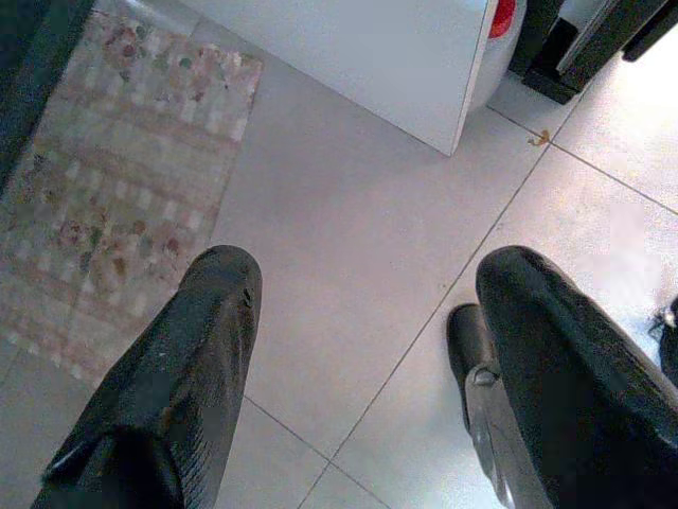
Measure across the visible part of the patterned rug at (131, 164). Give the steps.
True size ~ 58.8 cm
Opposite edges: (39, 353), (191, 42)
Size in pixels = sqrt((191 - 39)**2 + (353 - 42)**2) = 346 px
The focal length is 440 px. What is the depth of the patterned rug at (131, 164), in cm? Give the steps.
Distance = focal length * true size / size in pixels = 440 * 58.8 / 346 = 74.8 cm
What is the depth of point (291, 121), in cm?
65.7
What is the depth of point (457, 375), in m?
0.586
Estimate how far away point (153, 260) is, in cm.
70.4
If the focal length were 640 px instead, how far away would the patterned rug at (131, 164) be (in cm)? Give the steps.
Distance = focal length * true size / size in pixels = 640 * 58.8 / 346 = 108.8 cm
